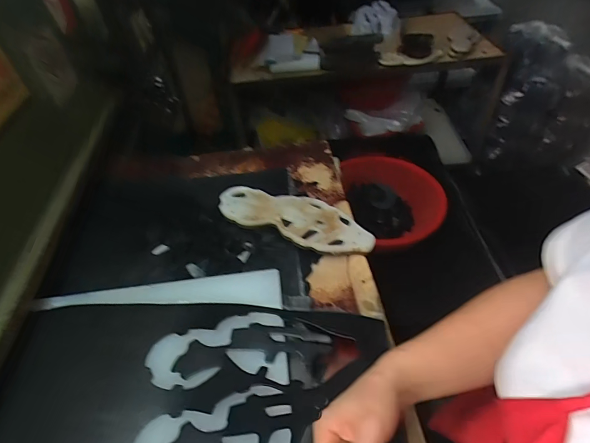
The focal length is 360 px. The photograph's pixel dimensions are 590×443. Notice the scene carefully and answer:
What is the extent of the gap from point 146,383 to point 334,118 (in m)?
1.599

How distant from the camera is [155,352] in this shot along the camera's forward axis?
1.589 feet

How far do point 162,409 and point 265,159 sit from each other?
0.519 meters

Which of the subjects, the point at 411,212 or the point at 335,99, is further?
the point at 335,99

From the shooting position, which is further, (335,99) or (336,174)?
(335,99)

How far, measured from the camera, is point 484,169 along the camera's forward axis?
1678mm

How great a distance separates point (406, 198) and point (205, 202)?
2.400ft

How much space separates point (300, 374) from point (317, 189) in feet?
1.235

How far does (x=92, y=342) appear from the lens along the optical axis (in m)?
0.497

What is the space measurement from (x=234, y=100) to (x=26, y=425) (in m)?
1.361

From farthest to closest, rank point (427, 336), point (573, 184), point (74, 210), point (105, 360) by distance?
point (573, 184) → point (74, 210) → point (105, 360) → point (427, 336)

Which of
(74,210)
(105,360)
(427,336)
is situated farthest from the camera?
(74,210)

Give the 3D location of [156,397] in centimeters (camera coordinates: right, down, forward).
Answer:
(-16.9, 21.3, 44.1)

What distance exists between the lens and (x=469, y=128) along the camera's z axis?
1802 millimetres

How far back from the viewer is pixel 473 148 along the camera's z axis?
1.843 m

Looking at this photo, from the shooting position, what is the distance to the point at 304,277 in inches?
22.85

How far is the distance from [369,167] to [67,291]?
36.10 inches

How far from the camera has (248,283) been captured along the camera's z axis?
545 millimetres

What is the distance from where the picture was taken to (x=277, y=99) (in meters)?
1.627

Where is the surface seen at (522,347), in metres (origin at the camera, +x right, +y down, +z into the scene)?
(0.166, 0.092, 0.266)

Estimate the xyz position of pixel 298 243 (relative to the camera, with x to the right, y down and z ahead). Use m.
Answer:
(0.006, 0.037, 0.598)

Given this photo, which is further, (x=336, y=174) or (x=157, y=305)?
(x=336, y=174)

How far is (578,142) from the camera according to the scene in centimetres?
165.3
